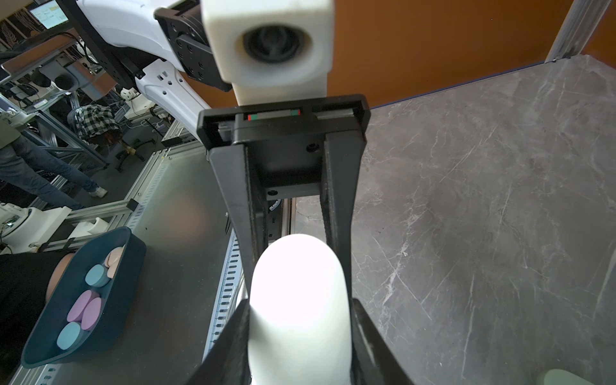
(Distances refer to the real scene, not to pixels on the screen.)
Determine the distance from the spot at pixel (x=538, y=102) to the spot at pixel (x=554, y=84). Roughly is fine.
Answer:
69 mm
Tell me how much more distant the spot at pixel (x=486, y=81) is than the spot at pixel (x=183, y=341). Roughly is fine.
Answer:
162 mm
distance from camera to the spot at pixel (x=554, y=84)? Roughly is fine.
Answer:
476 mm
